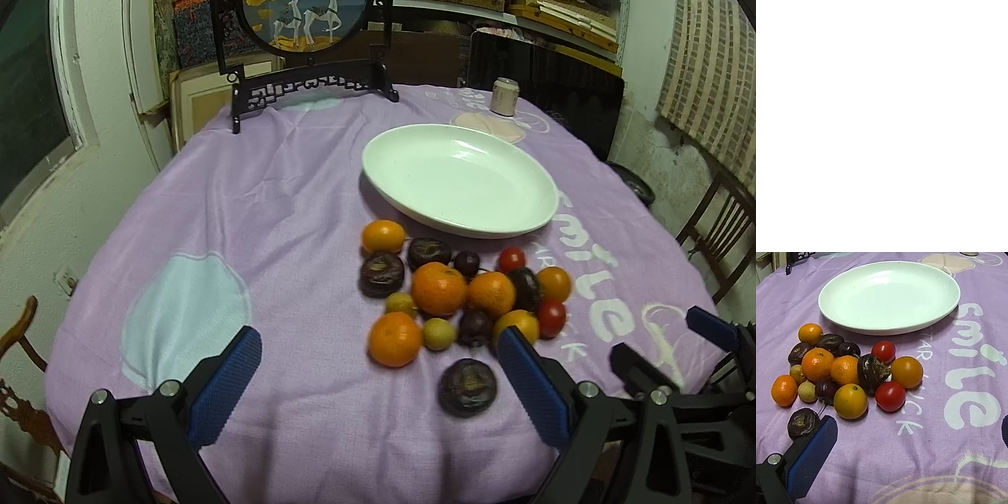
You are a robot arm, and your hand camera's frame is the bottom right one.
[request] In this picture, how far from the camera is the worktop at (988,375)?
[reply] approximately 0.22 meters
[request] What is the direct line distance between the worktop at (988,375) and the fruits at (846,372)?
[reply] approximately 0.17 meters
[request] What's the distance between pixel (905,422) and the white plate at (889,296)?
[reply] approximately 0.25 meters
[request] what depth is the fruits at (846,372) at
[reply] approximately 0.22 meters
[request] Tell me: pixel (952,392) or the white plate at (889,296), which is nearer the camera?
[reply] pixel (952,392)
